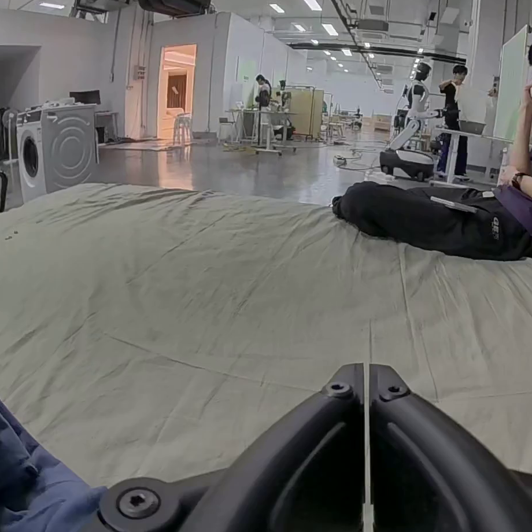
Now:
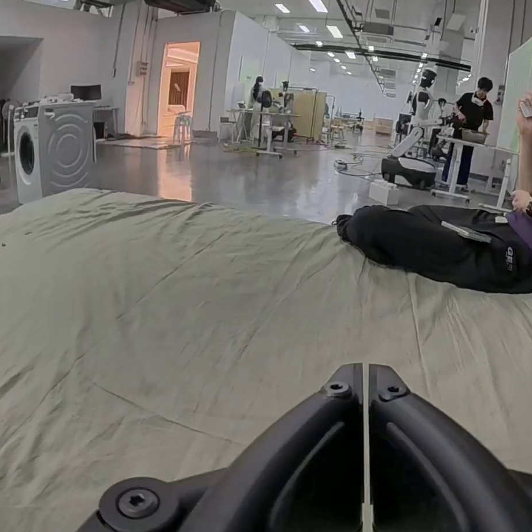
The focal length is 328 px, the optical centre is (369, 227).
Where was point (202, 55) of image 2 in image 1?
[199, 57]
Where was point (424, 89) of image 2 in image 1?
[419, 82]
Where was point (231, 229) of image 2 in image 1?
[232, 211]
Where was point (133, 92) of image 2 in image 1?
[131, 96]
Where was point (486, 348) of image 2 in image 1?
[470, 303]
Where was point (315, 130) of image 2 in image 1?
[314, 128]
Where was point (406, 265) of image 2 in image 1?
[397, 236]
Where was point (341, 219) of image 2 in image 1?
[336, 200]
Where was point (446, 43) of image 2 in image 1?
[441, 37]
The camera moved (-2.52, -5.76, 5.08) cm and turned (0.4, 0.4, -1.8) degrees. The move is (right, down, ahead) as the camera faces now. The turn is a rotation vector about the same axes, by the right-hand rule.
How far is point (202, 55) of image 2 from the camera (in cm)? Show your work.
In image 1: (199, 57)
Lens distortion: too large to triangulate
Depth by eye: about 594.7 cm
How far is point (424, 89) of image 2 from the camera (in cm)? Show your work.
In image 1: (419, 82)
Lens distortion: too large to triangulate
Depth by eye: about 399.1 cm
